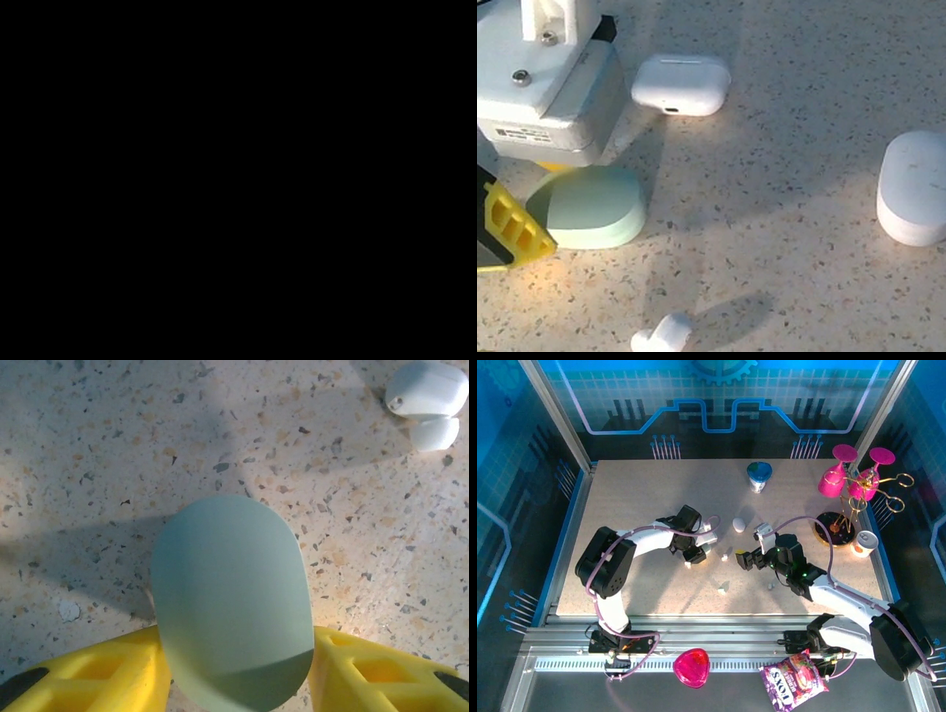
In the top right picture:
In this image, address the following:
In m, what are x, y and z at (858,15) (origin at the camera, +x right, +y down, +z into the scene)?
(0.106, -0.116, 0.361)

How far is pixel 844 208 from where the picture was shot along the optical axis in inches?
10.30

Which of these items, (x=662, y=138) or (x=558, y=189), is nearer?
(x=558, y=189)

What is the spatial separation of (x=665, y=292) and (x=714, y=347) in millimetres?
38

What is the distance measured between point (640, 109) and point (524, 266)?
4.72 inches

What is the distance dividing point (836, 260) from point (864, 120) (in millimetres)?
96

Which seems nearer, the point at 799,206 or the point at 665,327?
the point at 665,327

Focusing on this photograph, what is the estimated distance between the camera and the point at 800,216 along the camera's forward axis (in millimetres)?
263

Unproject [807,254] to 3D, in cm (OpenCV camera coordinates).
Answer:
(4.7, 3.9, 24.8)

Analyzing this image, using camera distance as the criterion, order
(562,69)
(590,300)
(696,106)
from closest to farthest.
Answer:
(562,69), (590,300), (696,106)

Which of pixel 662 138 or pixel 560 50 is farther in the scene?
pixel 662 138

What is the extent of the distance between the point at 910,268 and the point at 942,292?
0.018 metres

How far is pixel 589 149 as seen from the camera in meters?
0.178

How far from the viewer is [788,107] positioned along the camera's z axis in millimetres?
313

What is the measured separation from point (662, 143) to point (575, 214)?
0.078 meters

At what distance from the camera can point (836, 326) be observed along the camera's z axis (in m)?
0.223

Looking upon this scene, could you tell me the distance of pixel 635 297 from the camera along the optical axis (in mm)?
249

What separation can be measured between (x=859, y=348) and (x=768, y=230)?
7.4 cm

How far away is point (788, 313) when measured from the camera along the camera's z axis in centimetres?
23.1

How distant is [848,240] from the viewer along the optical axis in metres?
0.250

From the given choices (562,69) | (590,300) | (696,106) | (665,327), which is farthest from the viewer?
(696,106)

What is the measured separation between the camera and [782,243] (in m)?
0.255

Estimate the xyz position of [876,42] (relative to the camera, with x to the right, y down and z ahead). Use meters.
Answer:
(0.112, -0.091, 0.340)
